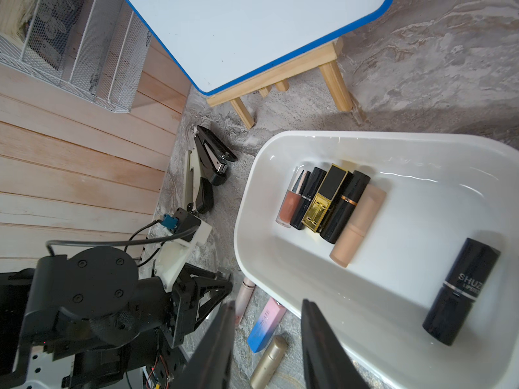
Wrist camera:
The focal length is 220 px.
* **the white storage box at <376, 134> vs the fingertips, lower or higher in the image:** higher
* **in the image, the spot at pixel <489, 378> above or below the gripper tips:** below
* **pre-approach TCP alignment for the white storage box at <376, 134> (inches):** 3.4 to the right / 1.9 up
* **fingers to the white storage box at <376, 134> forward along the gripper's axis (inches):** 4.7
